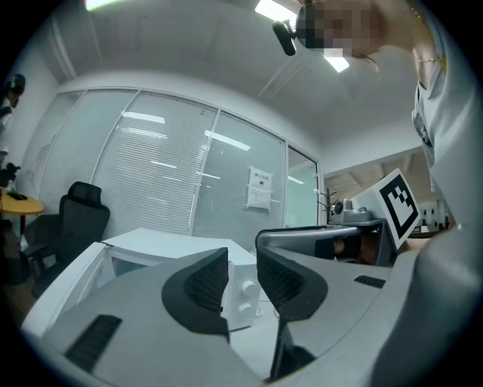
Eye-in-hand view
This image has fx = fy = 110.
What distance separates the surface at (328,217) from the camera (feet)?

5.0 feet

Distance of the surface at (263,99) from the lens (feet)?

5.0 feet

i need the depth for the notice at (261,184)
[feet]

4.2 feet

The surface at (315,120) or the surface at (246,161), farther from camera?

the surface at (315,120)

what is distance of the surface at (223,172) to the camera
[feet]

3.7 feet

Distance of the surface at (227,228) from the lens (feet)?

3.5 feet

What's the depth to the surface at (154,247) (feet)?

0.8 feet

